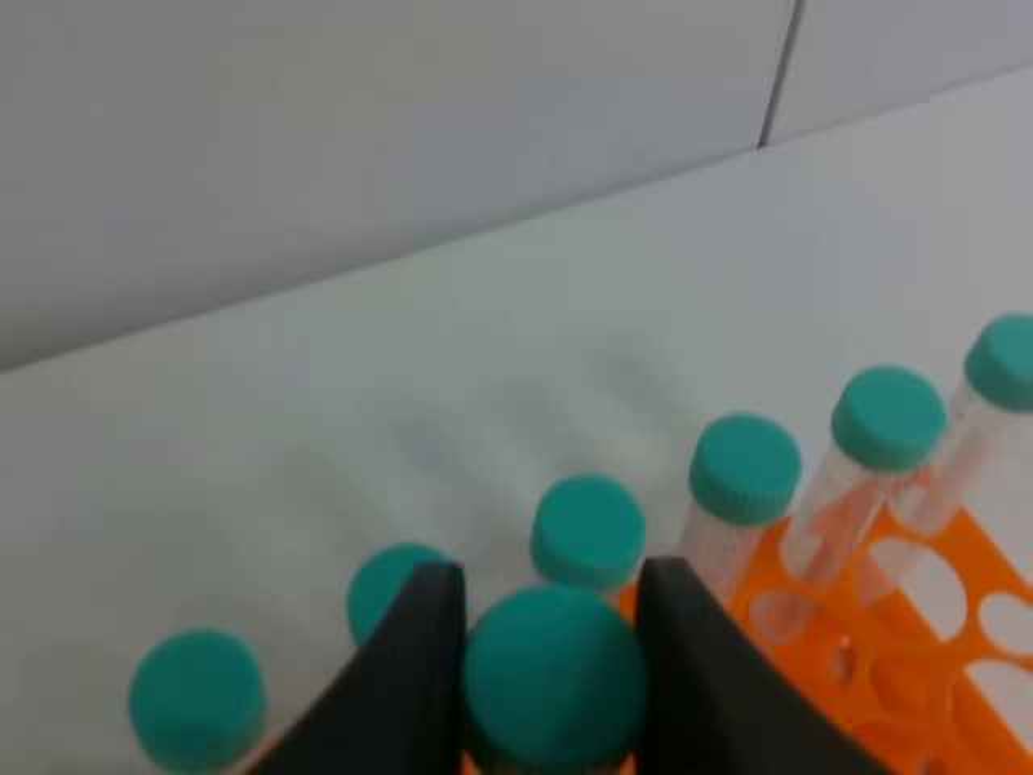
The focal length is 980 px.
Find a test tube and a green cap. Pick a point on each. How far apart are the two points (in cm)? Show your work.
Test tube: at (744, 472), depth ≈ 18.4 cm
Green cap: at (199, 690), depth ≈ 15.1 cm
Offset in the image plane ≈ 9.6 cm
Depth offset = 18.4 − 15.1 = 3.3 cm
Distance = √(offset in the image plane² + depth offset²) = √(9.6² + 3.3²) = 10.2 cm
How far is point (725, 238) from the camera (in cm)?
39.3
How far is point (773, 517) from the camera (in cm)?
18.7
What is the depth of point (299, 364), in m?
0.336
